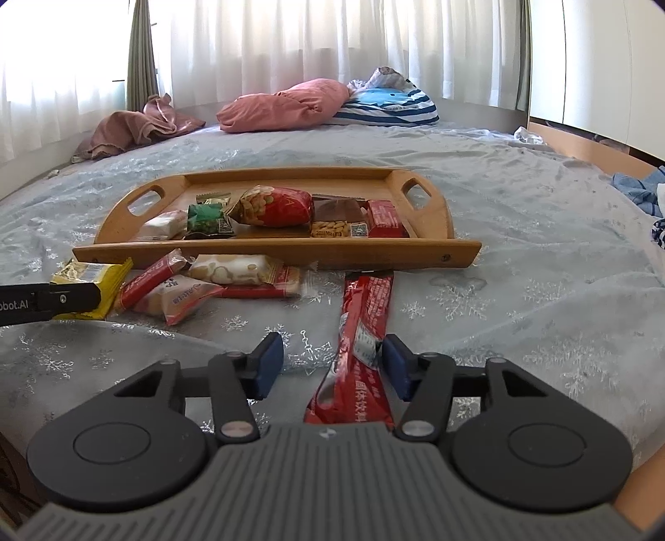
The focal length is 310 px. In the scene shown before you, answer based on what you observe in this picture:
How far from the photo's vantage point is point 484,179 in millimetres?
489

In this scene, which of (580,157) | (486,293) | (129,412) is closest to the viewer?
(129,412)

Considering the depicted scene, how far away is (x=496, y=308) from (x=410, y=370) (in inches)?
5.36

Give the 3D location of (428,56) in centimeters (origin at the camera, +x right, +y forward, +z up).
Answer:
(53.9, 135.4, 114.7)

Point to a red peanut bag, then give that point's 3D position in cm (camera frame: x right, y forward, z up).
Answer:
[274,205], at (-4.9, 27.1, 5.4)

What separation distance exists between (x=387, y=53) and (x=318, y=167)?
1427 millimetres

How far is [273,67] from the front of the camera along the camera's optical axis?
1.46 m

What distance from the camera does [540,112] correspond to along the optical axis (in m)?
1.16

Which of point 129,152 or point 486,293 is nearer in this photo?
point 486,293

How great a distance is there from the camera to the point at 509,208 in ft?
1.20

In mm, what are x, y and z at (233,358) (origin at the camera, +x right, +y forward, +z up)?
(-31, 94, -30)

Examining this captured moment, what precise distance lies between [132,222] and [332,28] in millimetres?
1634

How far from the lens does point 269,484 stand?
0.136 ft

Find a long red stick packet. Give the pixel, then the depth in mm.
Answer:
(366,307), 175 mm

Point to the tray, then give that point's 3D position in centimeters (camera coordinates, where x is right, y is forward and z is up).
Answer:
(291, 252), at (-2.9, 23.1, 1.0)

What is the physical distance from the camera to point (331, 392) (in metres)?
0.11

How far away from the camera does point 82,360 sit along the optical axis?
0.14 m

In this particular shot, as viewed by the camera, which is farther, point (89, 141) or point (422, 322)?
point (89, 141)

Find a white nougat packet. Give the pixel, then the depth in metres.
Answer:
(233, 269), 0.207 metres

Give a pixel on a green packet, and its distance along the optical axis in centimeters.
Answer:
(206, 220), 25.5 centimeters

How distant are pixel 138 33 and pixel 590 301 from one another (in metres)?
2.15

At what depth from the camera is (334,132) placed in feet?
3.32
